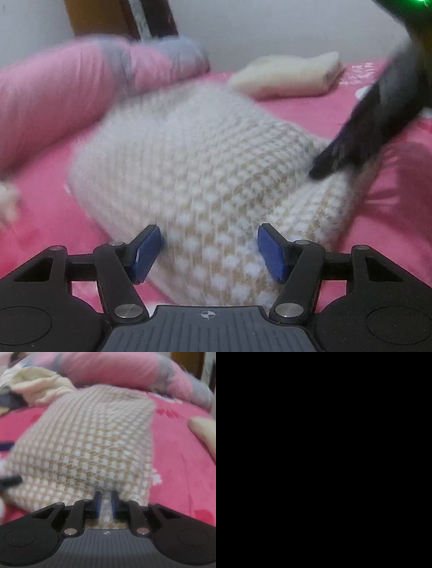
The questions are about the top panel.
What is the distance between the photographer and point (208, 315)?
0.200ft

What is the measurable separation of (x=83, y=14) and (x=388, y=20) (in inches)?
86.63

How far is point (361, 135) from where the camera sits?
0.146 meters

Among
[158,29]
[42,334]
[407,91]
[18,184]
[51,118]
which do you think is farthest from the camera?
[158,29]

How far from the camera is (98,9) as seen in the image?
6.372ft

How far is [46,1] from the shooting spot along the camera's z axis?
171.6cm

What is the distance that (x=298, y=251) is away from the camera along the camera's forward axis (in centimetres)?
10.0

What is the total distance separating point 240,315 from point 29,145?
0.777 metres

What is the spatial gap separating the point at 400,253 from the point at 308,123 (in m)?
0.285

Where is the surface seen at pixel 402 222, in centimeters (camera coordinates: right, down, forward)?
(14.6, 3.6, 17.5)

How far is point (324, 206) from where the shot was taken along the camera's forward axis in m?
0.154

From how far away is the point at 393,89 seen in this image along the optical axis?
0.387 feet

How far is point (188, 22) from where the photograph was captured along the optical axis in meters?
1.826

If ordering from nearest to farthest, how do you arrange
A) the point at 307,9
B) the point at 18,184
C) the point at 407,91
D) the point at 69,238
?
the point at 407,91, the point at 69,238, the point at 18,184, the point at 307,9

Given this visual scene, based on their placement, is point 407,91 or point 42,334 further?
point 407,91

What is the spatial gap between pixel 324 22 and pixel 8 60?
2324 mm

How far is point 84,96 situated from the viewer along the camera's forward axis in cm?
71.4

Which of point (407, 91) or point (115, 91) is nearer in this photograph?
point (407, 91)

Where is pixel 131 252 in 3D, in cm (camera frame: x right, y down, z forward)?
(-3.3, 3.0, 10.1)

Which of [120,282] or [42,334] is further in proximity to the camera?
[120,282]

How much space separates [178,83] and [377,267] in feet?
3.451

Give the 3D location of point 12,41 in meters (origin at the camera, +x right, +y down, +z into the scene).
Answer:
(-1.694, -1.116, 1.602)

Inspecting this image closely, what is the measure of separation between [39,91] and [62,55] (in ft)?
0.492
